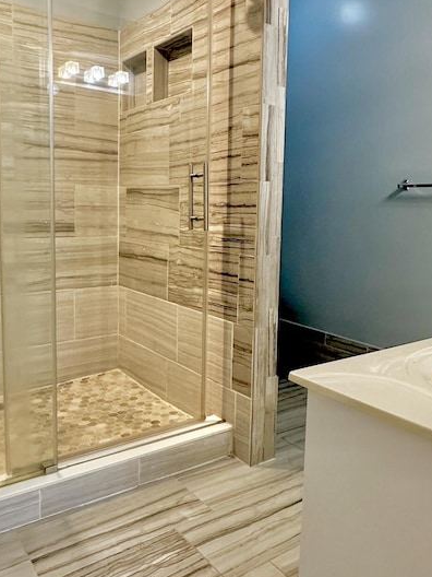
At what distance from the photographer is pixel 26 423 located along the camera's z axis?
180cm

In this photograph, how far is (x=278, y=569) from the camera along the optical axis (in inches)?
58.0

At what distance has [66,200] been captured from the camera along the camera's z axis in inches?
108

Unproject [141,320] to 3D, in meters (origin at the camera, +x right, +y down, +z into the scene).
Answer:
(-0.42, 0.18, 2.75)

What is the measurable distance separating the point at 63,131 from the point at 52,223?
3.41ft

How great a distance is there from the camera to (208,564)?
149 cm

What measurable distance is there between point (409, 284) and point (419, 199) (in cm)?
44

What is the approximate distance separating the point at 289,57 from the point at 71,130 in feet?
4.76

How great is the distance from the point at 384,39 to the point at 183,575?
255cm

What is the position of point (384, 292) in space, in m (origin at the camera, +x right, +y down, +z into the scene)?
(0.92, 0.02, 2.60)

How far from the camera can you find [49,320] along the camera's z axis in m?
1.86

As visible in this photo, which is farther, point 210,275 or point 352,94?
point 352,94

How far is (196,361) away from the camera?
229 centimetres

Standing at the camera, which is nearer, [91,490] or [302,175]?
[91,490]

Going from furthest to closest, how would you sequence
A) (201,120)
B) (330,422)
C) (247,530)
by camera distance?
(201,120) > (247,530) > (330,422)

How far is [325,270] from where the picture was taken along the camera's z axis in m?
2.95

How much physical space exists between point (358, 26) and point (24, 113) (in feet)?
6.15

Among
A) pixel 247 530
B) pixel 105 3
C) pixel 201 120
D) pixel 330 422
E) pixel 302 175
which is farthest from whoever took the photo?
pixel 302 175

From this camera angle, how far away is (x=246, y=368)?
204 cm

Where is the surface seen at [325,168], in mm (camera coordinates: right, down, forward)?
(672, -733, 2879)

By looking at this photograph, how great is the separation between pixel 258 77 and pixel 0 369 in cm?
196

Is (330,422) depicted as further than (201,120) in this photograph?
No

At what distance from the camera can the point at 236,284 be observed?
206 centimetres
